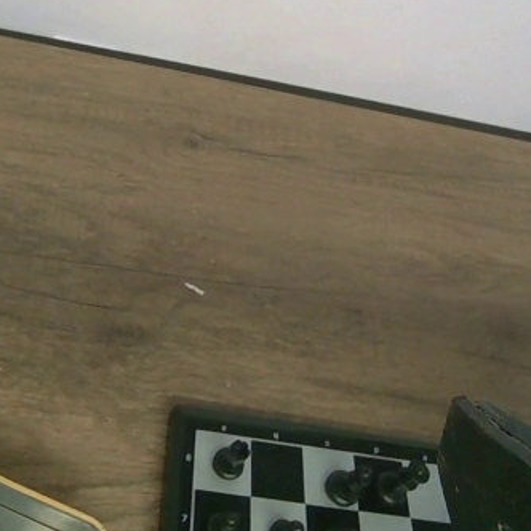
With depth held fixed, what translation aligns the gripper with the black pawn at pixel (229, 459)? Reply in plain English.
2.4 cm to the right and 19.0 cm down.

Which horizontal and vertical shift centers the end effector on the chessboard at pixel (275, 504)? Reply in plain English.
Needs 5.0 cm to the right and 21.7 cm down to point at the chessboard.

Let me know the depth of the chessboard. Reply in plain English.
Somewhere near 34.2 cm.

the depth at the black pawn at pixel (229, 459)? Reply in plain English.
That's 33.6 cm.

